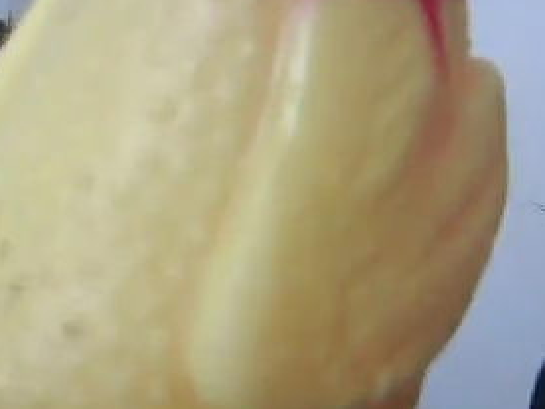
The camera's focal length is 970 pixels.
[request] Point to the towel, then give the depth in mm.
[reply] not in view
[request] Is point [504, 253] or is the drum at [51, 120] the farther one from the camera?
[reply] not found
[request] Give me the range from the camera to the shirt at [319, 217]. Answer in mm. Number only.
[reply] not in the image
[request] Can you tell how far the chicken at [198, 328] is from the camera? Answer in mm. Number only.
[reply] 94
